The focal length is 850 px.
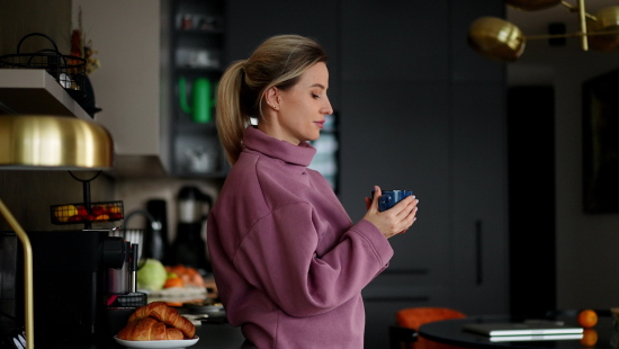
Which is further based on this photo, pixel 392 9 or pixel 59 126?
pixel 392 9

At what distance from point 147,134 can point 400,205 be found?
2.27 metres

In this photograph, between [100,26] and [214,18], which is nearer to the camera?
[100,26]

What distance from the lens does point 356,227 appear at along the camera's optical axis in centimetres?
161

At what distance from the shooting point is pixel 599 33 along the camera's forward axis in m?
2.86

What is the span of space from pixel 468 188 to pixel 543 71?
2822 millimetres

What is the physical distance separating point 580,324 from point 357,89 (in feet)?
6.63

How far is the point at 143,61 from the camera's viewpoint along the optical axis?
12.5 feet

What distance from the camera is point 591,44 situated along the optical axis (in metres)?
2.97

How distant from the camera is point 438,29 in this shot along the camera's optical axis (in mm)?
4841

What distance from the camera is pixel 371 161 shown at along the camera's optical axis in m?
4.78

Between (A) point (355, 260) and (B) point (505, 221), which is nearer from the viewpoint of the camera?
(A) point (355, 260)

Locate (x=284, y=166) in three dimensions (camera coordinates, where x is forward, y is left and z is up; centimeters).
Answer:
(169, 5, 2)

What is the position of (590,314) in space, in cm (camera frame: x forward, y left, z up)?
(314, -103, -52)

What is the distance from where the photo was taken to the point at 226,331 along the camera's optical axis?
2.03 m

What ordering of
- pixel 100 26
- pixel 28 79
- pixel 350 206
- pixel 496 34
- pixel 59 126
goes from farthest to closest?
pixel 350 206 > pixel 100 26 > pixel 496 34 > pixel 28 79 > pixel 59 126

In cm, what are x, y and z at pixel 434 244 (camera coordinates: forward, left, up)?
(479, -71, -40)

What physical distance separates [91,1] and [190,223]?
153 centimetres

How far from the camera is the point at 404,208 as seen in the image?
1.66 meters

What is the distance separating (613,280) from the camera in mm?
5698

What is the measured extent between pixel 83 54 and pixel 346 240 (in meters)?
1.45

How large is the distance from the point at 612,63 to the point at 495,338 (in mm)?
3429

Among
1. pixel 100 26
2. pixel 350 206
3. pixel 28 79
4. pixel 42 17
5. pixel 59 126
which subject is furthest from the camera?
pixel 350 206
